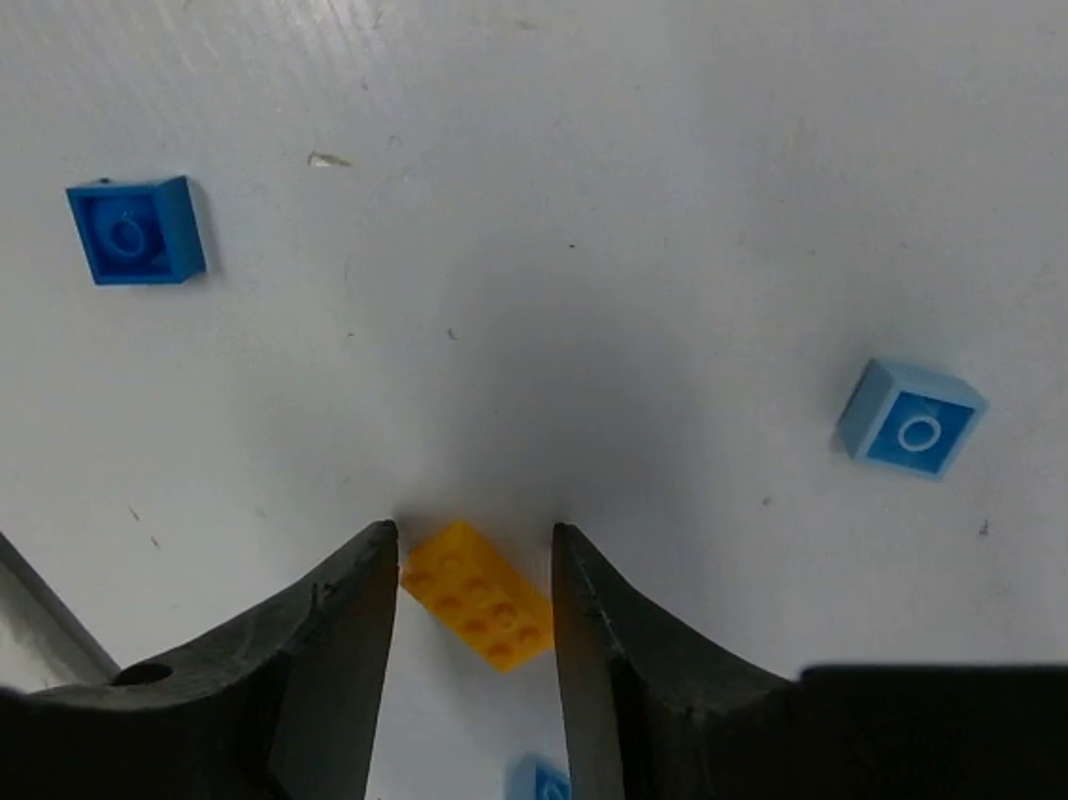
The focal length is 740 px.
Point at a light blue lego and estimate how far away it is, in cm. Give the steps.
Position in the image: (908, 419)
Endpoints: (898, 469), (925, 371)
Size in the image = sqrt((925 - 898)**2 + (469 - 371)**2) = 102 px
Actual size ~ 1.7 cm
Depth = focal length * actual size / size in the image = 740 * 1.7 / 102 = 12.3 cm
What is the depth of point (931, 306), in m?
0.12
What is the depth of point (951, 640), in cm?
15.5
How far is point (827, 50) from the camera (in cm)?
10.5
